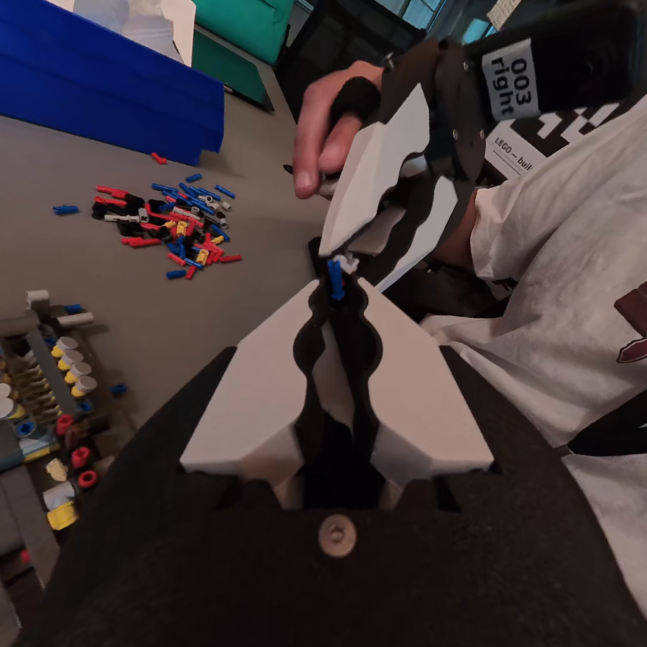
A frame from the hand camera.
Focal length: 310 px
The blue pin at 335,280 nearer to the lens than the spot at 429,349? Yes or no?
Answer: no
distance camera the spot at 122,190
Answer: 29.4cm
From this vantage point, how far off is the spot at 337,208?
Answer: 13.2cm
